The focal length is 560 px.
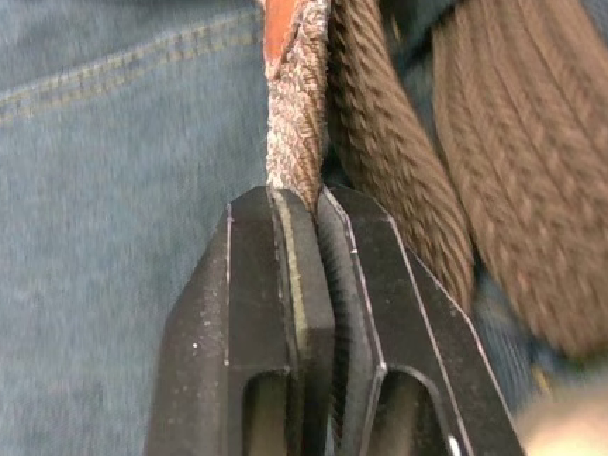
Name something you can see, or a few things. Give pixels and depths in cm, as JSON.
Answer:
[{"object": "dark-brown braided belt", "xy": [520, 165], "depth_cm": 9.5}]

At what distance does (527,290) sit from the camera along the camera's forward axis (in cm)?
9.4

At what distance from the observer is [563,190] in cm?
9.0

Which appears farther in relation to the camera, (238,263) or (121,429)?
(121,429)

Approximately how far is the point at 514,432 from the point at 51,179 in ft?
0.502

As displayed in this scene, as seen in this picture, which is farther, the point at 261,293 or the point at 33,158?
the point at 33,158

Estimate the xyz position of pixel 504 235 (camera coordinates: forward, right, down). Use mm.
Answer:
(95, 33, 1)

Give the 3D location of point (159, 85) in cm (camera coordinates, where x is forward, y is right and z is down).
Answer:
(15.7, -4.2, -4.2)

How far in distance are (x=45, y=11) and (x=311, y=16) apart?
0.129 metres

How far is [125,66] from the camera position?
16.2cm

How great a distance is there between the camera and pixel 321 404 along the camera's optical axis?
67 millimetres

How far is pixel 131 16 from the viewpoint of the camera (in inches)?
6.46

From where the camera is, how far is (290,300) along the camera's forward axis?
66mm

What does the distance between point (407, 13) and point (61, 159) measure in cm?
11.4

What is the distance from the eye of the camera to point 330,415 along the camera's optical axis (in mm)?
69

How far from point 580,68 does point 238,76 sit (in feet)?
0.284

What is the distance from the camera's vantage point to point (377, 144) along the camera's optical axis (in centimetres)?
9.4

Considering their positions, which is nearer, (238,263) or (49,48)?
(238,263)
